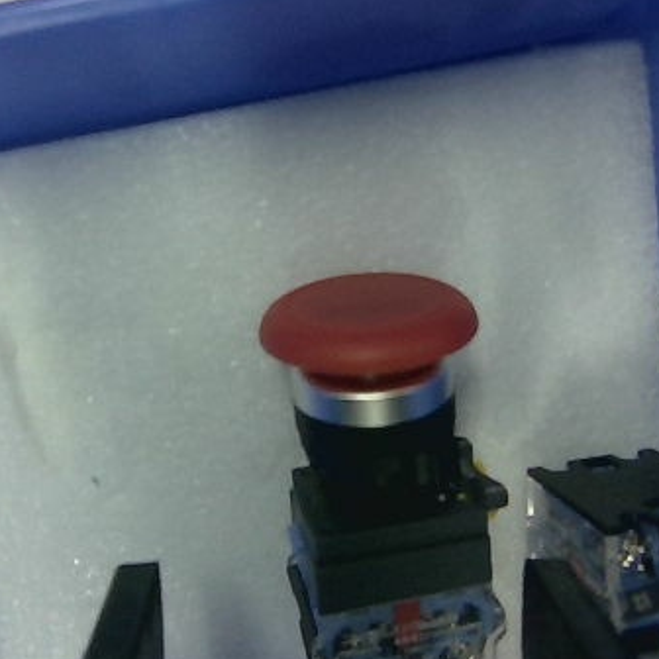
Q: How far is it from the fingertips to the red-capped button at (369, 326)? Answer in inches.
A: 2.0
